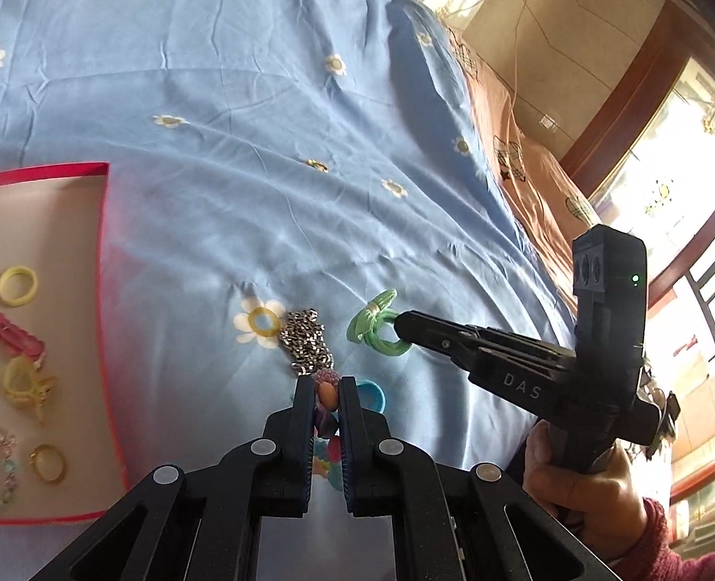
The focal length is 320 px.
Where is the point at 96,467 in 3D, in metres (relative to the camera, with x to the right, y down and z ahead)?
(-0.138, 0.095, 0.106)

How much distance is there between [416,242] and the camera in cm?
39.0

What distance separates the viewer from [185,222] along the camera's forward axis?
244 millimetres

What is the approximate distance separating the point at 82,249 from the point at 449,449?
0.325 metres

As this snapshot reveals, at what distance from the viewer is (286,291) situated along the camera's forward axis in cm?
25.4

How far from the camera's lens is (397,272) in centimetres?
33.4

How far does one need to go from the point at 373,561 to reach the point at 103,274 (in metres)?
0.268

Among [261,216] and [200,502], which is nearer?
[200,502]

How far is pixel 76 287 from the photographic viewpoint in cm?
15.9

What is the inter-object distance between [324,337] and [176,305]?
0.114 meters

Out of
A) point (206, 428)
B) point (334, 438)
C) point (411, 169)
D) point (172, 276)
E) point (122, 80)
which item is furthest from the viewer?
point (411, 169)

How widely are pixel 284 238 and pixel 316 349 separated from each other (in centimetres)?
11.6

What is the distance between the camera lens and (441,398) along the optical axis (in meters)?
0.244

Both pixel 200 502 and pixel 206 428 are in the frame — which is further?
pixel 206 428

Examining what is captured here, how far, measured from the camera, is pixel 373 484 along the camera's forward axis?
6.8 centimetres

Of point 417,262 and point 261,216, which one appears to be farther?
point 417,262

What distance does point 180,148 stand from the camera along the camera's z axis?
29.2 cm

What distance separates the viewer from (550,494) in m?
0.130

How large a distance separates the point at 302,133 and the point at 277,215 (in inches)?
8.78

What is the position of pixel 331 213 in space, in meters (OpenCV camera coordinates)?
(-0.027, -0.083, 0.334)

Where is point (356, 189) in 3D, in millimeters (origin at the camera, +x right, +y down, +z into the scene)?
(0, -123, 376)

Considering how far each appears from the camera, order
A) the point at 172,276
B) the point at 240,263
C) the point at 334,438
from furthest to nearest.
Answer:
the point at 240,263, the point at 172,276, the point at 334,438

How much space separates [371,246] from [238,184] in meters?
0.155
